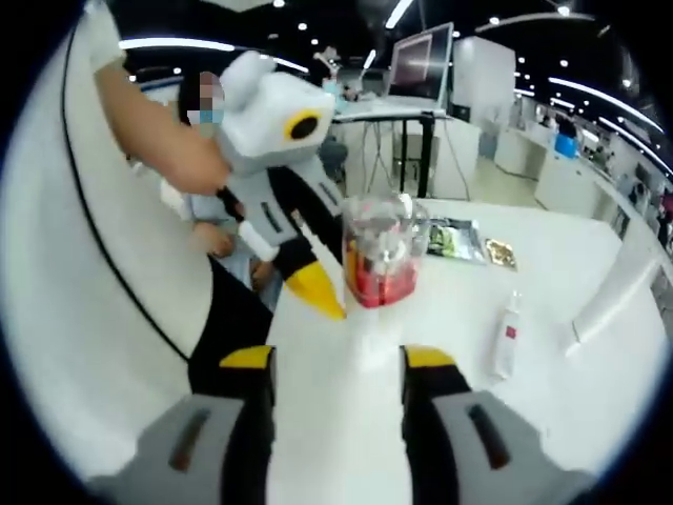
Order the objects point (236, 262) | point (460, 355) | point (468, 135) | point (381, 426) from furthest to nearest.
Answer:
point (468, 135) > point (236, 262) > point (460, 355) > point (381, 426)

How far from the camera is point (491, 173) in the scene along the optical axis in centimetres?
253.0

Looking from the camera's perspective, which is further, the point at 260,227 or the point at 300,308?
the point at 300,308

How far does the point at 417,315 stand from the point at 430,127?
619 millimetres

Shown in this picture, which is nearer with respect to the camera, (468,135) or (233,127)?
(233,127)

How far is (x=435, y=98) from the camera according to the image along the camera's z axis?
0.38 m

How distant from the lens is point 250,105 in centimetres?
11.2

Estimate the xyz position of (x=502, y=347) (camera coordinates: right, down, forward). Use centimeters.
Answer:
(16.9, 10.1, 16.3)

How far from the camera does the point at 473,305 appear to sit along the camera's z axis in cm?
23.7

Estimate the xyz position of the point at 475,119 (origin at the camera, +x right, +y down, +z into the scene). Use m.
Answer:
(2.626, -2.489, 3.029)

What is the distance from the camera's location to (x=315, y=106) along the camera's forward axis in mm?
119

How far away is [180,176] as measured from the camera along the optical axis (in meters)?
0.14

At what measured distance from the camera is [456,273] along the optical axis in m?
0.28

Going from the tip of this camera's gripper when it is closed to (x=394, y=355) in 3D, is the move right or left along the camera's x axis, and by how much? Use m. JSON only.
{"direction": "right", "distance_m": 0.048}

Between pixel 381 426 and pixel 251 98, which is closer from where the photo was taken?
pixel 251 98

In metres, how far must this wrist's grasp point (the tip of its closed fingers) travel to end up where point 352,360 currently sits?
0.10

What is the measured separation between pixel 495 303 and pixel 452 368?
220mm

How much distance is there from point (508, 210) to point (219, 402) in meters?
0.59

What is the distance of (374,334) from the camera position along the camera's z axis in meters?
0.23

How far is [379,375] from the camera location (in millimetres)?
190

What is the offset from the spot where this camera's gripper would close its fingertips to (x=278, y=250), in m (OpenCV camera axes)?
(-0.051, -0.055, 0.016)

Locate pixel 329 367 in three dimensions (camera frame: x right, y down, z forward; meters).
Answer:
(-0.008, 0.119, 0.200)

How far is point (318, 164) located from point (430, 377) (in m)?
0.18

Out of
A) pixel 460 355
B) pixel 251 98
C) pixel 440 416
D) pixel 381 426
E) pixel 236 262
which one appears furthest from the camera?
pixel 236 262

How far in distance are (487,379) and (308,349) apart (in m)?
0.20

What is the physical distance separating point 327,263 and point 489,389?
0.879 ft

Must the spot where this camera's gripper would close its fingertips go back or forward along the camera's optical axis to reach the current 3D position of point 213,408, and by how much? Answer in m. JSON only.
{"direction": "back", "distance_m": 0.079}
